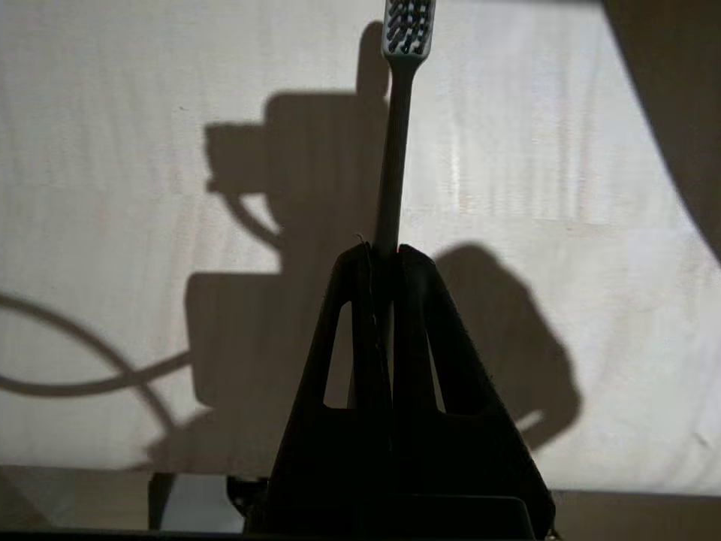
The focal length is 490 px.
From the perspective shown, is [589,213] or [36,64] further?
[589,213]

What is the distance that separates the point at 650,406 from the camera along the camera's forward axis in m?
0.207

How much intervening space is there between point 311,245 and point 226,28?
7.8 centimetres

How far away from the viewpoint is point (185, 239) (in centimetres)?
17.5

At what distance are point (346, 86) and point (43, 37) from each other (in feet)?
0.335

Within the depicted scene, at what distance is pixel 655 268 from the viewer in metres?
0.193

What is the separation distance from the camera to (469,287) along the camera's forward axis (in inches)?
7.44

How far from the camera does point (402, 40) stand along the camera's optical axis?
0.118 m

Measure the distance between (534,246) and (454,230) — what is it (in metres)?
0.032

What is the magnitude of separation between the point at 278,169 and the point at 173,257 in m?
0.050

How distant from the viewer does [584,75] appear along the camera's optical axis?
0.174m

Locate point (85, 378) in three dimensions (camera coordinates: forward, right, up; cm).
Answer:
(18.2, -10.6, -4.1)

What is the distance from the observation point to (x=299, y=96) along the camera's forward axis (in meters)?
0.167

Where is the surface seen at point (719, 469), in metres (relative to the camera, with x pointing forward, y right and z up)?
(0.219, 0.159, -0.088)

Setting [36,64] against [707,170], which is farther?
[707,170]

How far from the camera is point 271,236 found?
17.7cm

